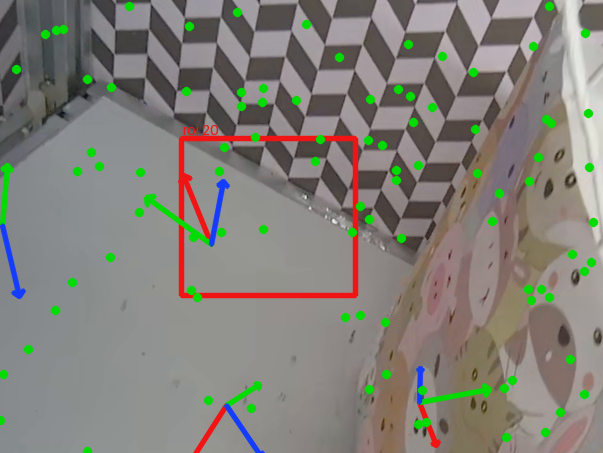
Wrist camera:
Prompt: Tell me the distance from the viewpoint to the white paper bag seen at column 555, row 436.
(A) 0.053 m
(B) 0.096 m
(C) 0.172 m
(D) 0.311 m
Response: (C) 0.172 m

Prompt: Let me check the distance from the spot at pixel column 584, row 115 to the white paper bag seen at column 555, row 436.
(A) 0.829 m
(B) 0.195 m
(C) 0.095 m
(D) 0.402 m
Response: (C) 0.095 m

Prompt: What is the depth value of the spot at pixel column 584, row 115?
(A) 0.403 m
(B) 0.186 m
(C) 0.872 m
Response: (B) 0.186 m

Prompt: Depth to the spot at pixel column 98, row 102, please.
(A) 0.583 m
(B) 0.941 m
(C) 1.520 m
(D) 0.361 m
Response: (A) 0.583 m

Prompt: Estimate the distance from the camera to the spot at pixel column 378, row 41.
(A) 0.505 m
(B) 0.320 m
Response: (A) 0.505 m

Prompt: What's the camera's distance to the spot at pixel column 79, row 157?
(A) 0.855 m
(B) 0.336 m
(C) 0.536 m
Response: (C) 0.536 m

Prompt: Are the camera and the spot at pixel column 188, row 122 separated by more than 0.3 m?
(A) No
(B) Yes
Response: (B) Yes

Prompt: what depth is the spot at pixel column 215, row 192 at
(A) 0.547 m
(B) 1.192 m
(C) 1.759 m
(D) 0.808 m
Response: (A) 0.547 m

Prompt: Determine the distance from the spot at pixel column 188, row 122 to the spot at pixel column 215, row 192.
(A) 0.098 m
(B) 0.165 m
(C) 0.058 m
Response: (A) 0.098 m

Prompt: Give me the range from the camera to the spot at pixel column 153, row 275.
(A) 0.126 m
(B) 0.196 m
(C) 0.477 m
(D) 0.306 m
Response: (C) 0.477 m

